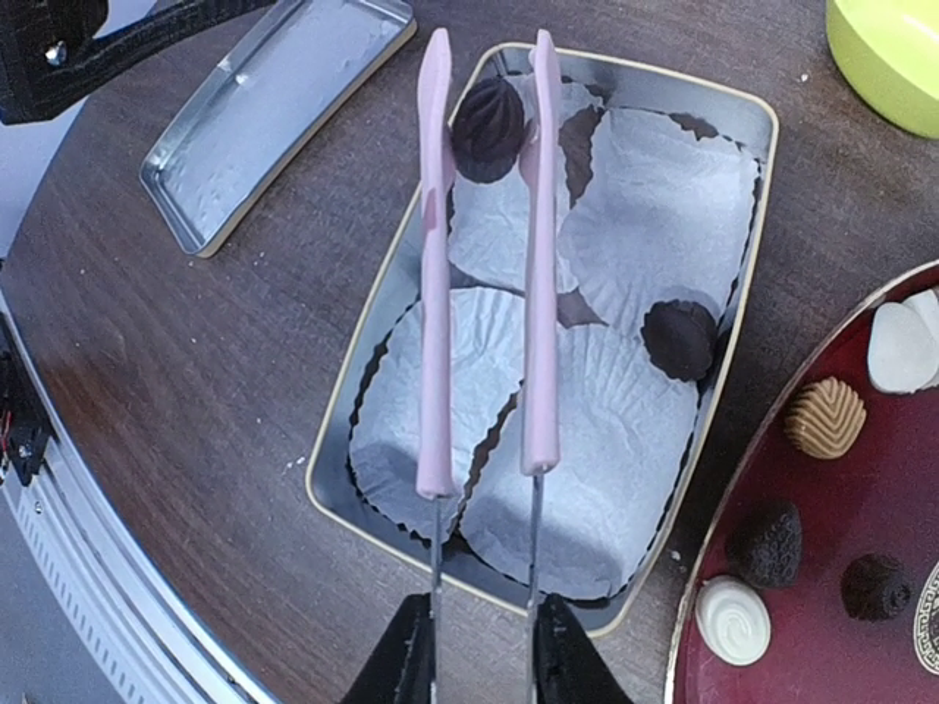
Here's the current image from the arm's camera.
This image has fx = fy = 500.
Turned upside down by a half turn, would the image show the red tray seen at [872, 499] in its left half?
yes
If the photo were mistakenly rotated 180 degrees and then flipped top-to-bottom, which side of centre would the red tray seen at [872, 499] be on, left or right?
left
